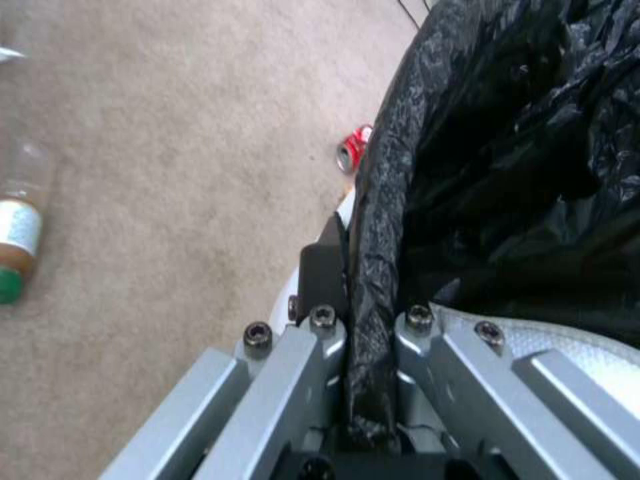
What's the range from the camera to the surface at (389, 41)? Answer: approx. 121 cm
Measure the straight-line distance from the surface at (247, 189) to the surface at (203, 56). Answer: approx. 28 cm
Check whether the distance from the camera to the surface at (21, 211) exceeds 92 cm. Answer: no
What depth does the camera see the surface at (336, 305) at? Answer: approx. 10 cm
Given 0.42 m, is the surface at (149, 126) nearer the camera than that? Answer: no
